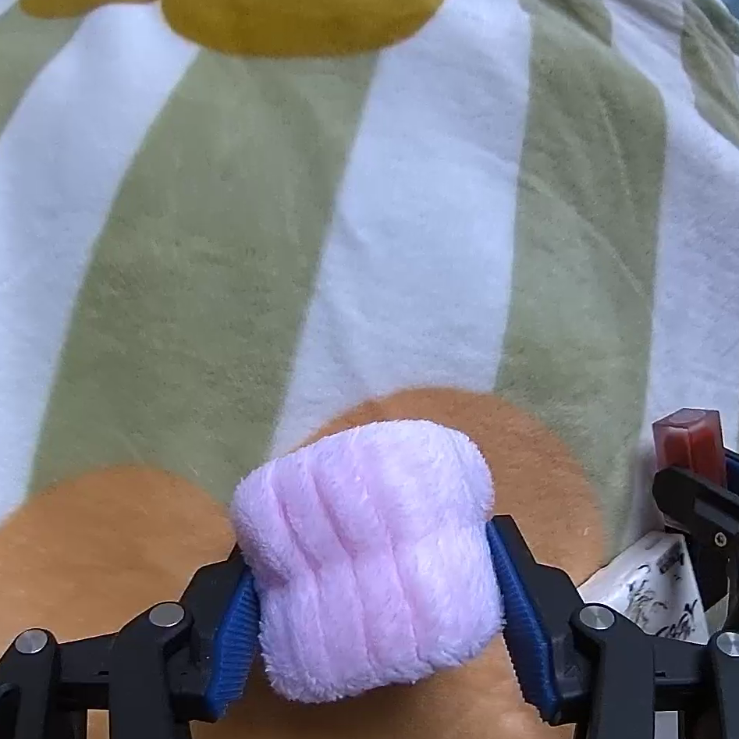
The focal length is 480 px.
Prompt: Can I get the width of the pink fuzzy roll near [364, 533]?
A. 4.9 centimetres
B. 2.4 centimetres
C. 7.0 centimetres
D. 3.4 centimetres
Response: A

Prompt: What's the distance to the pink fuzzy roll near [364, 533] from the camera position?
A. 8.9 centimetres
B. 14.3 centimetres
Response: A

